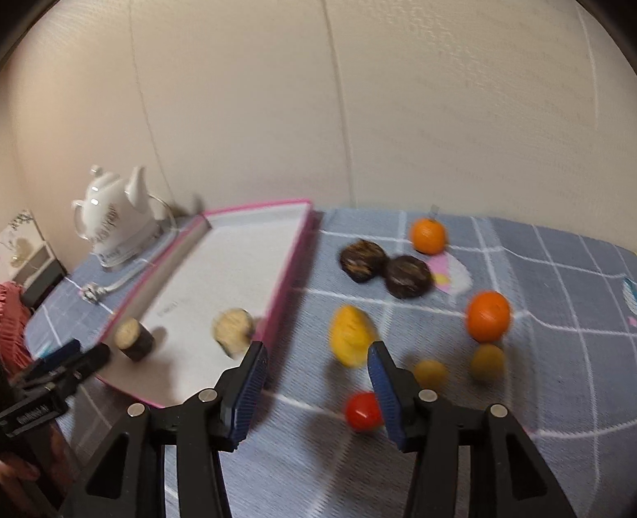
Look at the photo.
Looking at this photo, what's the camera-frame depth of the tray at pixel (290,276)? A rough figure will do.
236 mm
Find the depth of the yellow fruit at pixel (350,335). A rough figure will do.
159 mm
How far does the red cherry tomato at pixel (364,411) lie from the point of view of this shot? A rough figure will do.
118 mm
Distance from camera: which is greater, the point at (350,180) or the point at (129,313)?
the point at (350,180)
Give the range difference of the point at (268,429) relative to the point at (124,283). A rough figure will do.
-169 mm
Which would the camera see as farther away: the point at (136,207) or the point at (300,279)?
the point at (136,207)
